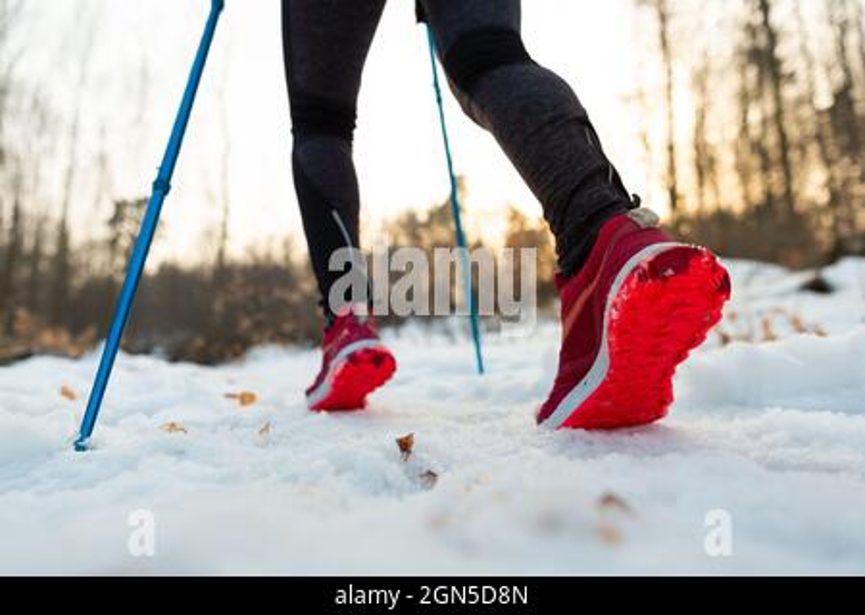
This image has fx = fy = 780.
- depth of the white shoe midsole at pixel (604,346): 0.865 meters
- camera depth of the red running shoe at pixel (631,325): 0.840 meters
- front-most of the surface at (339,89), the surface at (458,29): the surface at (458,29)
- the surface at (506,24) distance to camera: 1.012 meters
